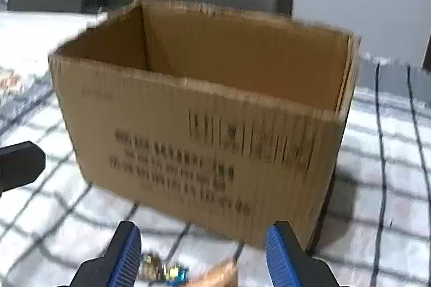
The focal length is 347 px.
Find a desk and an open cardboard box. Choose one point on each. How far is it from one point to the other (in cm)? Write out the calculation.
Desk: at (412, 198), depth ≈ 32.3 cm
Open cardboard box: at (210, 109), depth ≈ 21.4 cm
Gap in the image plane ≈ 23.8 cm
Depth gap = 32.3 - 21.4 = 10.9 cm
Straight-line distance = sqrt(gap in the image plane^2 + depth gap^2) = sqrt(23.8^2 + 10.9^2) = 26.2 cm
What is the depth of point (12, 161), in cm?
11.8
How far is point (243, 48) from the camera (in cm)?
34.1
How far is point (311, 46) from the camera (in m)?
0.307
